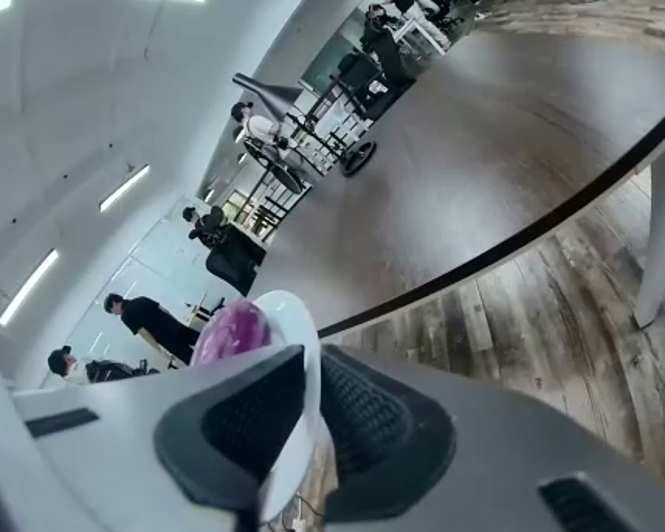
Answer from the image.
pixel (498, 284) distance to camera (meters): 0.90
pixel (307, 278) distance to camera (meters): 0.57
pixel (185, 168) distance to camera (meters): 4.51
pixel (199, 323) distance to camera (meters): 3.96
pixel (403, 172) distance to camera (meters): 0.45
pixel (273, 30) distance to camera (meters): 2.40
